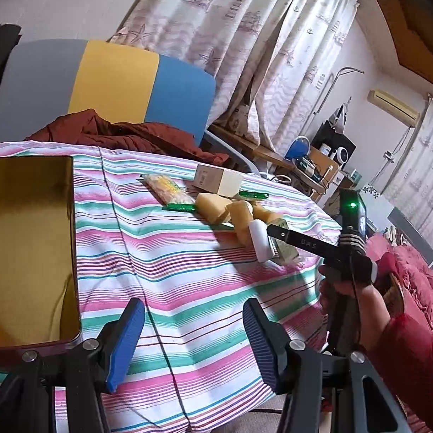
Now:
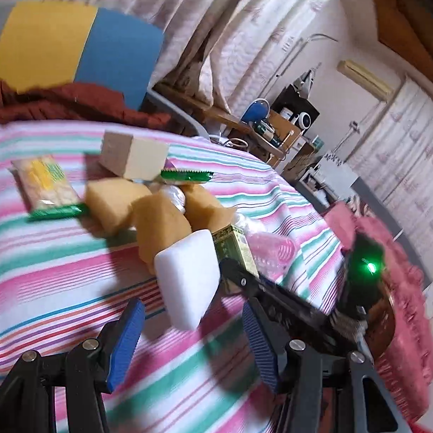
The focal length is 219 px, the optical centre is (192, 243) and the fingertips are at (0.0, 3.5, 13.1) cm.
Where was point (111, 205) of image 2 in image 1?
[215, 205]
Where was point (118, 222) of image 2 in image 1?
[219, 215]
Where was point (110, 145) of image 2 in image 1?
[204, 174]
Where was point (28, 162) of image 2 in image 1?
[154, 176]
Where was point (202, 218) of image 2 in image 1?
[264, 218]
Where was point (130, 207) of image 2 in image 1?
[225, 208]
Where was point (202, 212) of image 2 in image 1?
[263, 215]
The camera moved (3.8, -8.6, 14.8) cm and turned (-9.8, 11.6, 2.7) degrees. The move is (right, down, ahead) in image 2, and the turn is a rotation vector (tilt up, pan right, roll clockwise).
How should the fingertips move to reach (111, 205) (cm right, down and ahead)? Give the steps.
Same point in image 1: (215, 205)
Lens distortion: too large to triangulate
Estimated depth: about 18.4 cm
Right of the camera: about -7.3 cm
Down from the camera: about -3.4 cm
From the fingertips = (right, down, depth) - fingertips = (-7.3, -3.4, 18.4) - (0.0, 3.5, 13.1) = (-7.3, -6.9, 5.3) cm
Would closing now pinch that exact spot? no
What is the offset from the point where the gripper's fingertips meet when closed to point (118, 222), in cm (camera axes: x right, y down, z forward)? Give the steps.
Same point in image 1: (219, 215)
Lens distortion: too large to triangulate
Estimated depth: about 18.8 cm
Right of the camera: about -6.7 cm
Down from the camera: about -1.9 cm
From the fingertips = (right, down, depth) - fingertips = (-6.7, -1.9, 18.8) - (0.0, 3.5, 13.1) = (-6.7, -5.4, 5.7) cm
Would closing now pinch that exact spot? no
